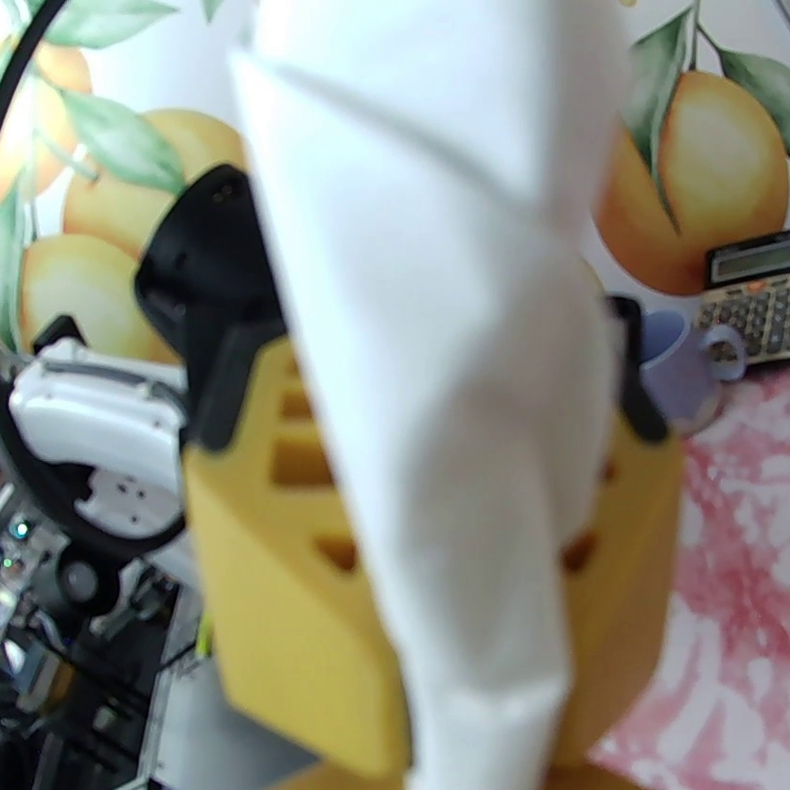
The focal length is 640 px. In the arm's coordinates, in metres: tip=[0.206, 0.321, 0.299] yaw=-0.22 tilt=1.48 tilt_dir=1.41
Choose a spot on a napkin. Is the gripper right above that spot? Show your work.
Napkin: at (456, 398)
Going straight down, the gripper lands at: (489, 769)
Offset right in the image ~ 0.039 m (measured in the arm's xy plane; from this camera angle, the point appears left of the landing spot)
Offset up in the image ~ -0.012 m (measured in the arm's xy plane; from this camera angle, the point appears above the landing spot)
Image right, in the arm's axes = (cos(yaw), sin(yaw)) = (cos(-0.22), sin(-0.22)) = (0.976, -0.218)
Image up, in the arm's axes = (-sin(yaw), cos(yaw)) = (0.218, 0.976)
Move = offset right * image right + offset up * image up = 0.039 * (0.976, -0.218) + (-0.012) * (0.218, 0.976) = (0.035, -0.020) m
Goal = tip + move = (0.206, 0.321) + (0.035, -0.020) = (0.241, 0.301) m
Length of the move = sqrt(0.035**2 + (-0.020)**2) = 0.040 m
Lined up (within 0.02 m)? 0.040 >= 0.02, so no
